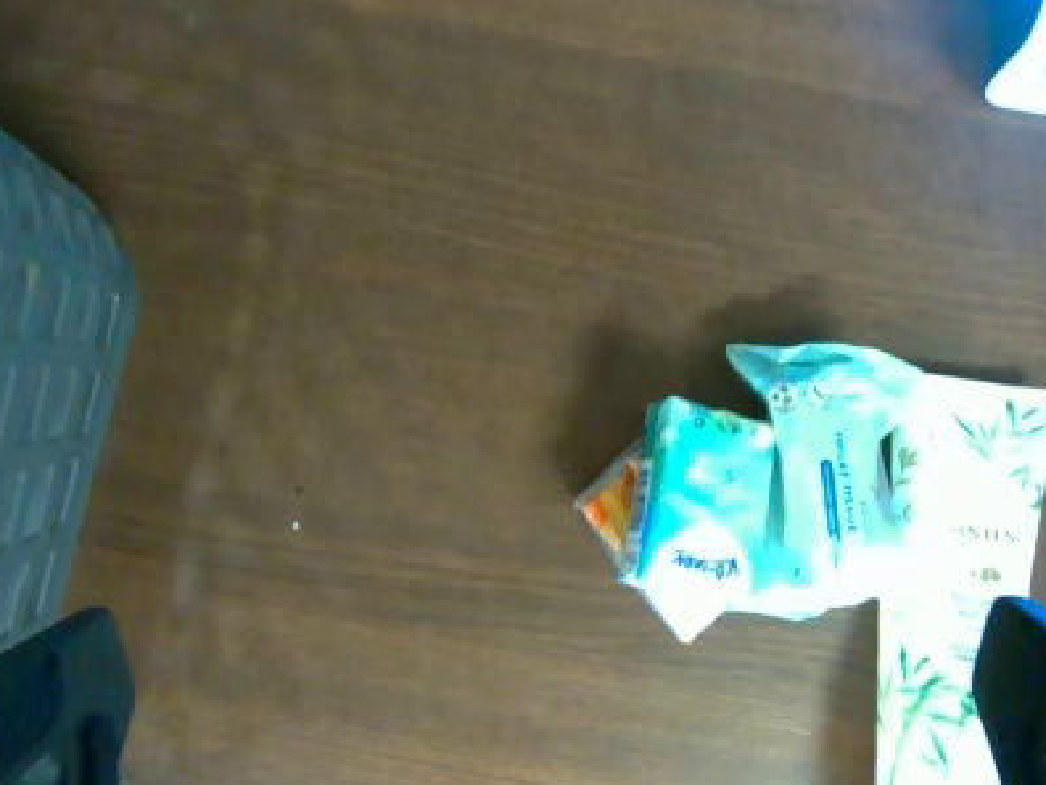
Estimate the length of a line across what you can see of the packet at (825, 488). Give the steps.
Physical size ~ 10.9 cm
Edges: (825, 344), (825, 609)
Size in the image = 609 - 344 = 265 px
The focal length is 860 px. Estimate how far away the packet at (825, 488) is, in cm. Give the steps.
Distance from the camera = focal length * physical size / size in the image = 860 * 10.9 / 265 = 35.4 cm
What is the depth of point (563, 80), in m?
0.403
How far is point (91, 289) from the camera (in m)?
0.332
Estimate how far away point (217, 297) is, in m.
0.391
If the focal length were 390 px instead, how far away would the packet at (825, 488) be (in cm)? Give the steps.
Distance from the camera = focal length * physical size / size in the image = 390 * 10.9 / 265 = 16.0 cm
